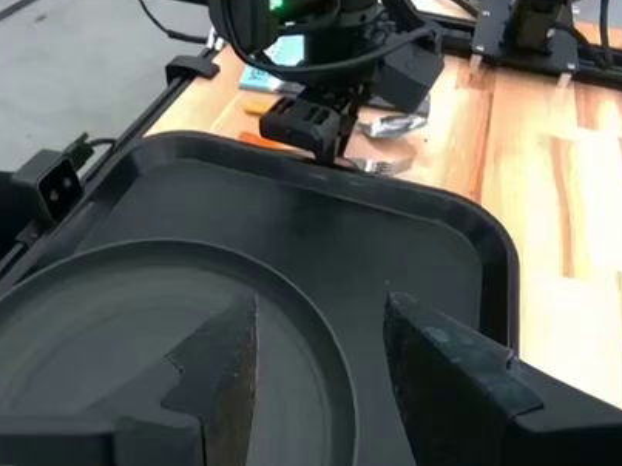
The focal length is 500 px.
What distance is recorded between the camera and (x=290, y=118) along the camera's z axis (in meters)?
0.38

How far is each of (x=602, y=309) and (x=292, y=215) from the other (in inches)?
10.08

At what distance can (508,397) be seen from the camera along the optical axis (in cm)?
6.5

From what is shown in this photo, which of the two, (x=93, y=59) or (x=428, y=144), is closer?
(x=428, y=144)

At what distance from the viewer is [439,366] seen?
0.261 feet

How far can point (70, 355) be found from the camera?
1.055 ft

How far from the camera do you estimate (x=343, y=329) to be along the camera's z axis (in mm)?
364

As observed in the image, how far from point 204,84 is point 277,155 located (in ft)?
0.56

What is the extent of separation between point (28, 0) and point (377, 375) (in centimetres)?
272.6

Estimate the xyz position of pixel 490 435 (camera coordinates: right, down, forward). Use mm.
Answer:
(23, 26, 66)

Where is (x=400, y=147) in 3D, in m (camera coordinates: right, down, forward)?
(0.091, -0.088, 0.516)

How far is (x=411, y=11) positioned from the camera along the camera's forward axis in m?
0.63

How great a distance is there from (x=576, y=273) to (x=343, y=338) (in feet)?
0.68

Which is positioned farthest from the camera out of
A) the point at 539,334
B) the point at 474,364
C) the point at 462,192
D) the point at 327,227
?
the point at 462,192

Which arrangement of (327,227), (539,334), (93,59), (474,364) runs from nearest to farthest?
(474,364) → (539,334) → (327,227) → (93,59)

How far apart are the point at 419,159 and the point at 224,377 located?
463 millimetres

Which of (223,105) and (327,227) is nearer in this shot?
(327,227)

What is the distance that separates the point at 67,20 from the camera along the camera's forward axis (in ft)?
7.27

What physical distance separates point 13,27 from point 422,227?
242.4cm

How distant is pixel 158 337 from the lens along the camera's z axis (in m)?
0.34

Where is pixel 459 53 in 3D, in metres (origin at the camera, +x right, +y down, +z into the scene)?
(0.190, -0.232, 0.650)

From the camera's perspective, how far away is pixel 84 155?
1.418ft

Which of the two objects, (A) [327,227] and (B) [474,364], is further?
(A) [327,227]
